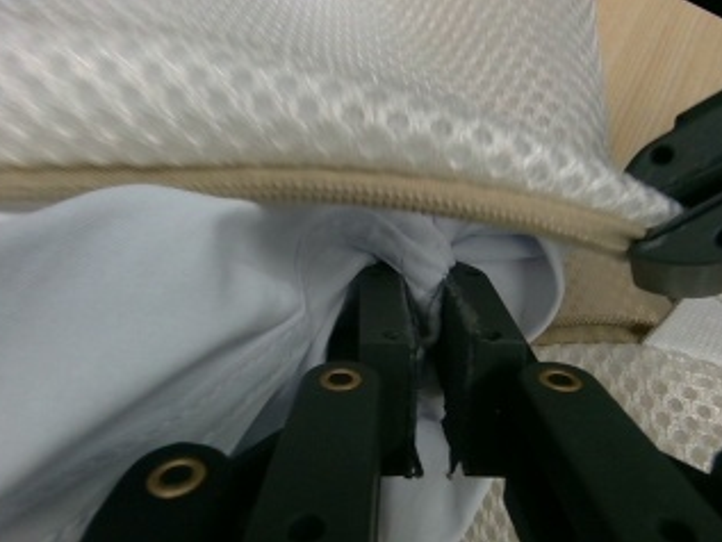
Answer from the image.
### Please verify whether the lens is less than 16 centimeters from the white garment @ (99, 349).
yes

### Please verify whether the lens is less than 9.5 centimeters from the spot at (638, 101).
no

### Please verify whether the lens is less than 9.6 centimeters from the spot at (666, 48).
no

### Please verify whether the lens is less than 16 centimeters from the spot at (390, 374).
yes

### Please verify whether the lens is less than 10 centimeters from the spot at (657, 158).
yes

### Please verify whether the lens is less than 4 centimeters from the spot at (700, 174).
no

